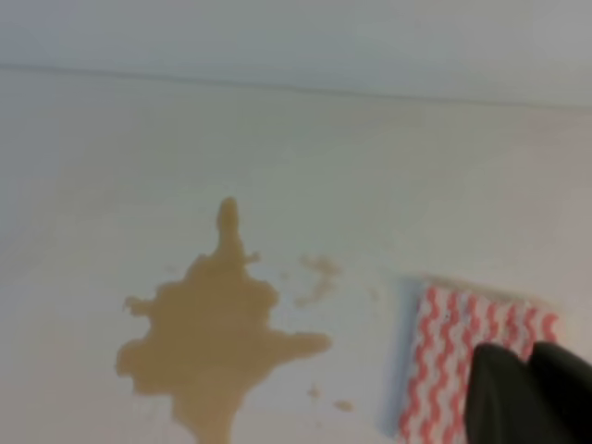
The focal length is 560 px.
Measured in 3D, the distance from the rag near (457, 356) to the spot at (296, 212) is 6.7 in.
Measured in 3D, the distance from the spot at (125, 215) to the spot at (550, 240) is 13.5 in.
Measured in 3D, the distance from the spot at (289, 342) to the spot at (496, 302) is 6.1 in.
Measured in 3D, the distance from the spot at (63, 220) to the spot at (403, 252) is 11.4 in.
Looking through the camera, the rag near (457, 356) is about 15.0 in away.
